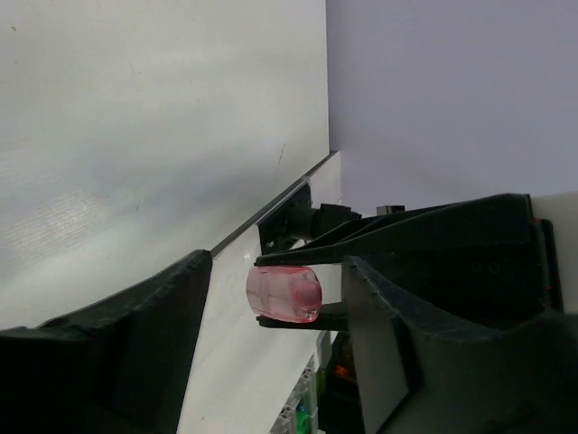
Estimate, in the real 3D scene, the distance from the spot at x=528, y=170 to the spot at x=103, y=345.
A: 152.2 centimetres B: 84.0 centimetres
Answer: B
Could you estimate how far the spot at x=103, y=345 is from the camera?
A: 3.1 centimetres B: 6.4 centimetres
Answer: B
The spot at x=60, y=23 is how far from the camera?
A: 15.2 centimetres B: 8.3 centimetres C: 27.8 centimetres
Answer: C
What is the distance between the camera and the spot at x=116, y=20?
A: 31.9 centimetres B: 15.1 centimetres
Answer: A
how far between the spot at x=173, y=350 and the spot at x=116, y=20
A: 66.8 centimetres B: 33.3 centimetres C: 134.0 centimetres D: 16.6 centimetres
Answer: B
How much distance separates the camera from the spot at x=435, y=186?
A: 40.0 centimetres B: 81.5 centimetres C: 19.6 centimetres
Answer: B
